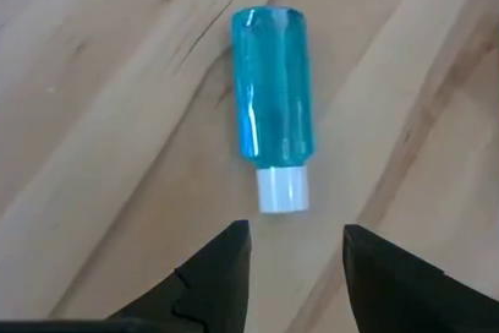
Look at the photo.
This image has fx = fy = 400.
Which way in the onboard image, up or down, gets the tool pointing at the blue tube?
Up
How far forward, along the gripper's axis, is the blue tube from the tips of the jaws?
7.5 cm
